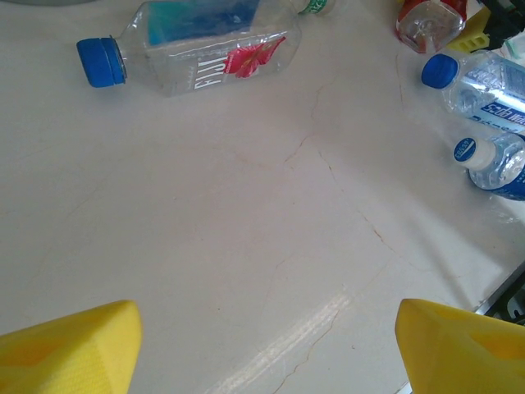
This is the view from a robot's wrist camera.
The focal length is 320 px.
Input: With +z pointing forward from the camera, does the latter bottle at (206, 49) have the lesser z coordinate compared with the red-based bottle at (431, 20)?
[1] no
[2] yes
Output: [2] yes
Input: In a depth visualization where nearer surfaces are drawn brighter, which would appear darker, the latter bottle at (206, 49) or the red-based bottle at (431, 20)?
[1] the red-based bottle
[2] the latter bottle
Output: [1] the red-based bottle
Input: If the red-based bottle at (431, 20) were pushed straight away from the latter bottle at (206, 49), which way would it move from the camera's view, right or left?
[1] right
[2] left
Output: [1] right
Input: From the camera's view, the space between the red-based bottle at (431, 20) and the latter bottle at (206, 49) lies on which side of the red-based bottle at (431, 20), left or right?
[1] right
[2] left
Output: [2] left
